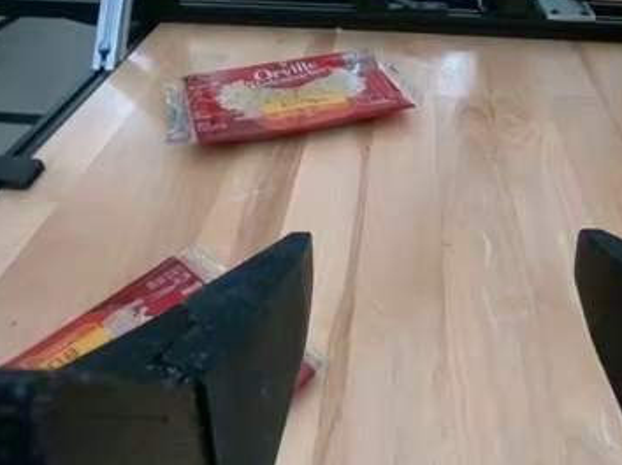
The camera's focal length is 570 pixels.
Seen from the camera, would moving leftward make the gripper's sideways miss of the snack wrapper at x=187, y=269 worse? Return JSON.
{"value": "no"}
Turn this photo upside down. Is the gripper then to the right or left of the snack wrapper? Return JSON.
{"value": "left"}
